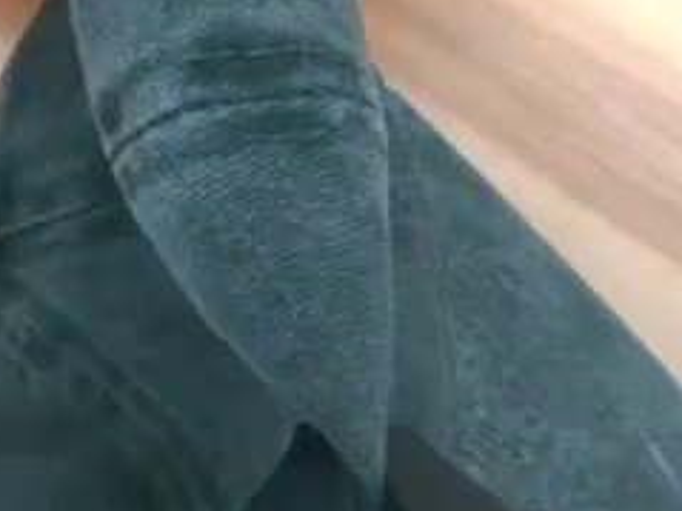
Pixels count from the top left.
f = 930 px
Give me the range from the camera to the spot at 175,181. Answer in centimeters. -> 10.8 centimeters
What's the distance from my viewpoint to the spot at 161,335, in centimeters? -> 14.1 centimeters
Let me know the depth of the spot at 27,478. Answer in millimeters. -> 135 millimeters
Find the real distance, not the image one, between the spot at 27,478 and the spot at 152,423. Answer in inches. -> 0.8 inches
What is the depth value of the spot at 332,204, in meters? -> 0.108 meters
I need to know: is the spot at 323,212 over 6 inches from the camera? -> no
